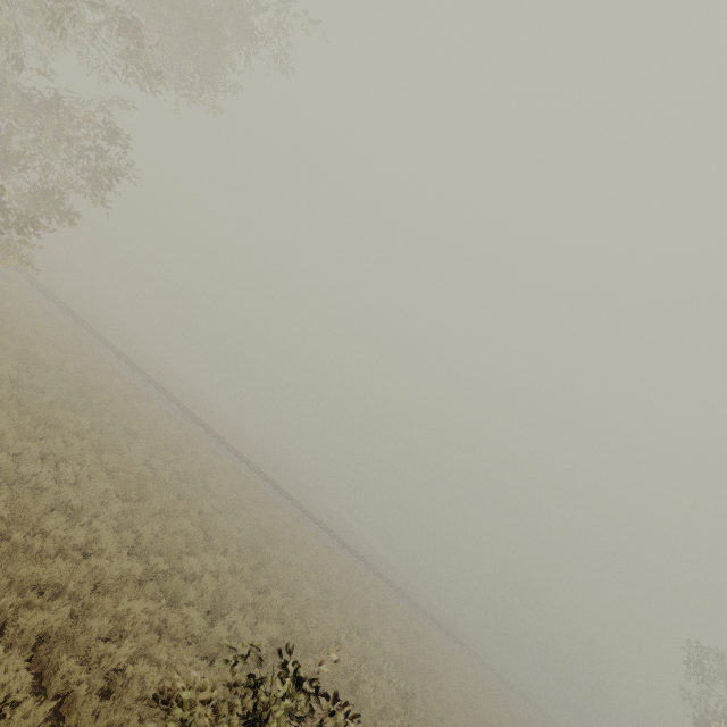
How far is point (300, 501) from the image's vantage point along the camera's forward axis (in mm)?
34250

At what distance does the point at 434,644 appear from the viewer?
27500 mm

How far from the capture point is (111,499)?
10141 millimetres

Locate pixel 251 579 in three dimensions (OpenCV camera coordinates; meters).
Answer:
(-3.94, 7.62, 12.80)

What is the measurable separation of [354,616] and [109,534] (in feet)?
41.8

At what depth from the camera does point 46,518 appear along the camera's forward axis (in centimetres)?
740

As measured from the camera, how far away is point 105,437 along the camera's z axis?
39.7ft

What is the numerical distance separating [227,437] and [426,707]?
80.6 feet

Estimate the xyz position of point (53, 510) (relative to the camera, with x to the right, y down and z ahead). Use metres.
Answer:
(-7.07, 3.36, 8.30)

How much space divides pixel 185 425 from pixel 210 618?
52.7 feet

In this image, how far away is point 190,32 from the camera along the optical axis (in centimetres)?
1412

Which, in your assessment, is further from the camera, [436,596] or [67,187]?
[436,596]

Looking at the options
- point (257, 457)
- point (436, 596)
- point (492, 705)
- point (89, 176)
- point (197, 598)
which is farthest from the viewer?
point (436, 596)

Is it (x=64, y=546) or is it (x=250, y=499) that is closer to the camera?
(x=64, y=546)

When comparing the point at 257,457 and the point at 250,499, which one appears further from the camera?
the point at 257,457

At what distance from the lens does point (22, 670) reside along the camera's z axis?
178 inches

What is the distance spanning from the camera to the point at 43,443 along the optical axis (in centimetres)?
969

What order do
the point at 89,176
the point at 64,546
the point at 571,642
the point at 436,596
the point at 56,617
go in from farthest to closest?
the point at 436,596
the point at 571,642
the point at 89,176
the point at 64,546
the point at 56,617

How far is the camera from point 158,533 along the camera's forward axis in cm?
1013

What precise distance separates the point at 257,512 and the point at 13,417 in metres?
12.9

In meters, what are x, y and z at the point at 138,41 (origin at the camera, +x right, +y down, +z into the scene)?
(-5.95, -8.50, 9.59)

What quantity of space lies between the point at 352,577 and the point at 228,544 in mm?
14968
